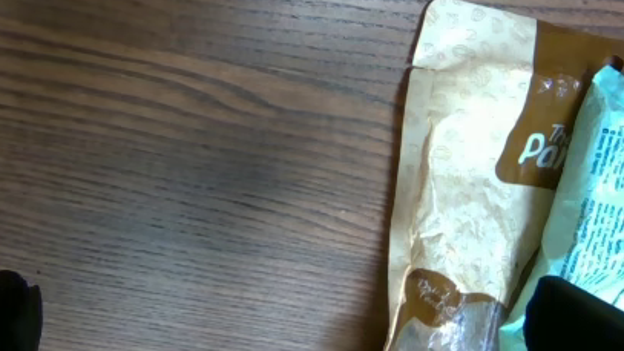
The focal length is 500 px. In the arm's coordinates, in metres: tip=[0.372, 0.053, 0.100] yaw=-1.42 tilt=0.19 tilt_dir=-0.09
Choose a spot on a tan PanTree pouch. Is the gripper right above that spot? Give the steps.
Tan PanTree pouch: at (505, 69)
Where the gripper would land: (254, 138)
Offset right in the image ≈ 0.094 m
Offset up in the image ≈ 0.029 m
Image right, in the arm's axes = (cos(yaw), sin(yaw)) = (cos(-1.42), sin(-1.42)) = (0.150, -0.989)
Image up, in the arm's axes = (-sin(yaw), cos(yaw)) = (0.989, 0.150)
Move = offset right × image right + offset up × image up = 0.094 × (0.150, -0.989) + 0.029 × (0.989, 0.150) = (0.043, -0.089) m
Target = tip + move = (0.372, 0.053) + (0.043, -0.089) = (0.415, -0.036) m
Length of the move = √(0.043² + (-0.089)²) = 0.099 m
Lined up (within 0.02 m)? 0.099 ≥ 0.02, so no
